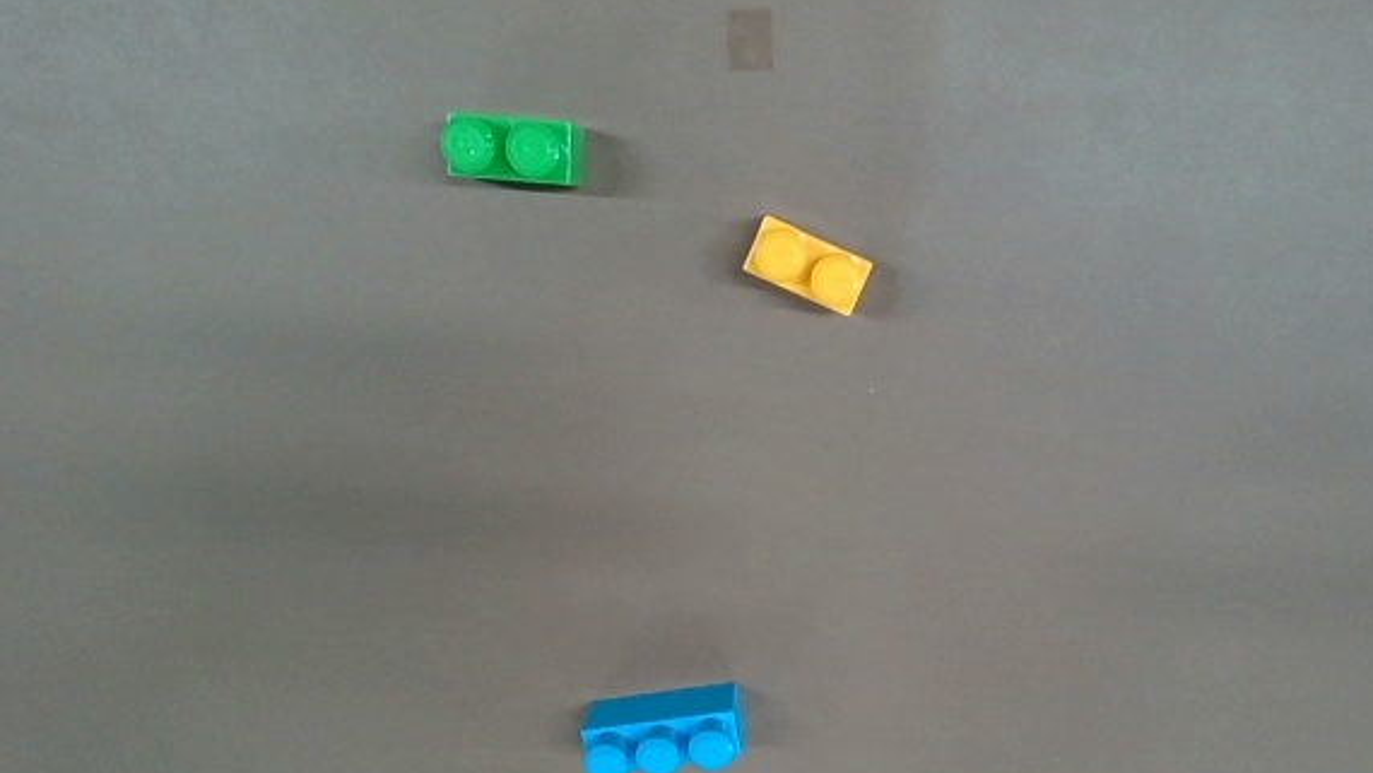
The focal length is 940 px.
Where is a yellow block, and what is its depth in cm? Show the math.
Position in the image: (788, 256)
Endpoints: (755, 242), (860, 289)
Size in the image = √((860 - 755)² + (289 - 242)²) = 115 px
Physical size ≈ 5.9 cm
Depth = focal length · physical size / size in the image = 940 · 5.9 / 115 = 48.2 cm
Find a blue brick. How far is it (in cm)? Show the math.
Position in the image: (651, 730)
Endpoints: (584, 744), (739, 724)
Size in the image = √((739 - 584)² + (744 - 724)²) = 156 px
Physical size ≈ 9.3 cm
Depth = focal length · physical size / size in the image = 940 · 9.3 / 156 = 56.0 cm
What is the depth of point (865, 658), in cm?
59.4
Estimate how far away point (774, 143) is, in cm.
50.8
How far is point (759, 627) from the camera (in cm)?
58.7
